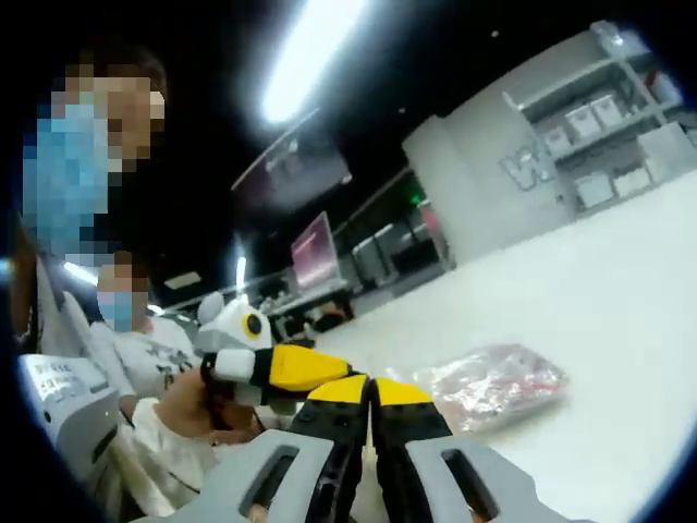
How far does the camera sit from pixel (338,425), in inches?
That's 2.6 inches.
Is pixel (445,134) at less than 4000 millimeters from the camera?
Yes
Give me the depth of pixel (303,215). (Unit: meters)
Roughly 0.823 meters from the viewpoint.
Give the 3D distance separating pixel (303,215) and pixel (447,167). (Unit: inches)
The distance is about 102.8 inches.
